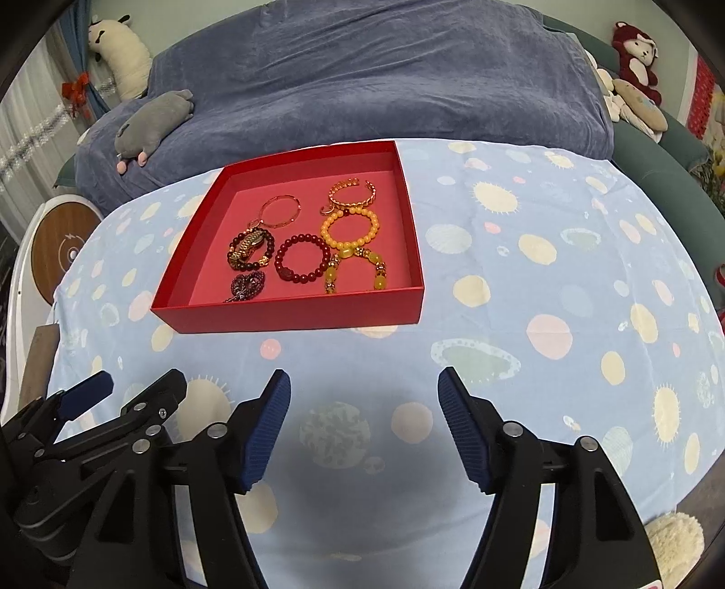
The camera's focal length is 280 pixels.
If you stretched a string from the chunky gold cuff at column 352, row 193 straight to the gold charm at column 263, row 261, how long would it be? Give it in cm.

14.0 centimetres

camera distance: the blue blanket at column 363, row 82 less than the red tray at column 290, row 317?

no

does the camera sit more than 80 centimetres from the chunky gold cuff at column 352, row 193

no

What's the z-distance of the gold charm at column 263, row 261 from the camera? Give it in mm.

274 millimetres

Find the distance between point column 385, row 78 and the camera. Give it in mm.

777 millimetres

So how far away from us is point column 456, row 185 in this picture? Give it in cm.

32.6 centimetres

